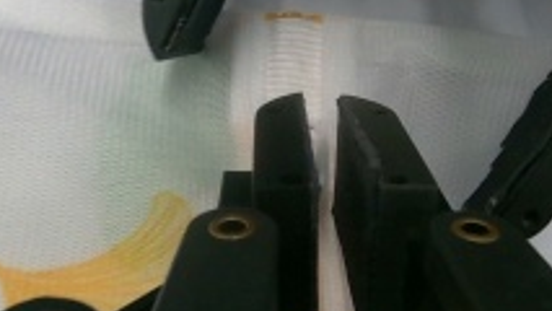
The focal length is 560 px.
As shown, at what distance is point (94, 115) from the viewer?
113 millimetres

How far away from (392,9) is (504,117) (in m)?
0.04

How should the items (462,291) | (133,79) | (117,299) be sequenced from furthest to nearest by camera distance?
(133,79)
(117,299)
(462,291)

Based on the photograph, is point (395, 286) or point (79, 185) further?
point (79, 185)

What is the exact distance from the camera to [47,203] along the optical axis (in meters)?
0.10

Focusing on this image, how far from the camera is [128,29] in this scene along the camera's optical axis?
12.3cm

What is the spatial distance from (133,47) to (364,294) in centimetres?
7.6

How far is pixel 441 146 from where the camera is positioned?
0.401 feet

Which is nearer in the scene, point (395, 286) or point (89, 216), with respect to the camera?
point (395, 286)

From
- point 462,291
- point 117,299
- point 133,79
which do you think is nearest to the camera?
point 462,291

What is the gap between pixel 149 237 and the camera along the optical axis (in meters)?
0.10

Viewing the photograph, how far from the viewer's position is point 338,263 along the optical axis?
0.10 m

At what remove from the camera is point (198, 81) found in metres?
0.12

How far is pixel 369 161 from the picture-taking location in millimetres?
74

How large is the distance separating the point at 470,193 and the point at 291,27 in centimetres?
5.3

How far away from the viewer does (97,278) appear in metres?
0.10

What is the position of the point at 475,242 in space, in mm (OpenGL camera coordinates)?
(22, -10, -61)

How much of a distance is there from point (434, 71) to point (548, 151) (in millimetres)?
33

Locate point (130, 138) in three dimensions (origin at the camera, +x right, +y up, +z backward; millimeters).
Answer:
(-29, 3, -112)

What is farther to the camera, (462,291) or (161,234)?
(161,234)

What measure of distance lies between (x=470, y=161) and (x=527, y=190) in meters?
0.02

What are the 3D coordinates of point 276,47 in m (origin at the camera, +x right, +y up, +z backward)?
(0.000, 0.023, -0.121)
